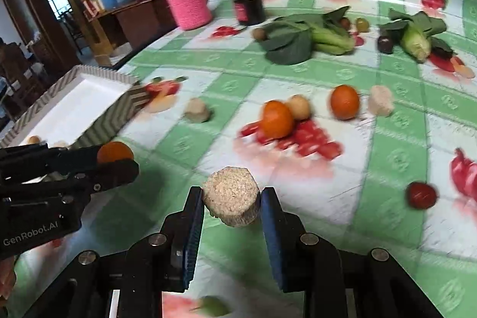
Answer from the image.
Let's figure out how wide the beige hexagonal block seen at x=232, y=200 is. about 2.8 centimeters
